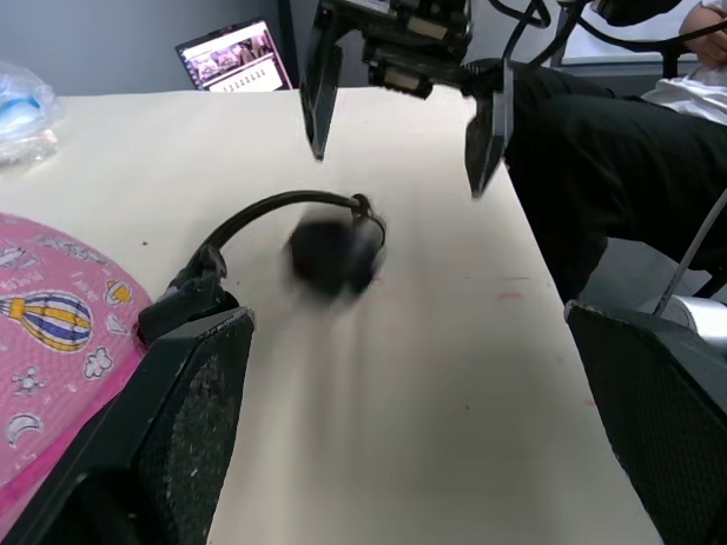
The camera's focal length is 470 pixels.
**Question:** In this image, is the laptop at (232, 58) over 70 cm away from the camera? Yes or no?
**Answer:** yes

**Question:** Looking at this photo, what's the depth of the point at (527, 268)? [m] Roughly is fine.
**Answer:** 0.36 m

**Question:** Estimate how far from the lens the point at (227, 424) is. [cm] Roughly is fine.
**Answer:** 8 cm

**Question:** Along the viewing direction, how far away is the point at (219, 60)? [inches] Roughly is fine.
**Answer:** 39 in

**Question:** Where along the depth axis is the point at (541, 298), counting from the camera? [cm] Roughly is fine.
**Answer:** 33 cm

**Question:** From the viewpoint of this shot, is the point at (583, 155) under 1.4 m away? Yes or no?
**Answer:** yes

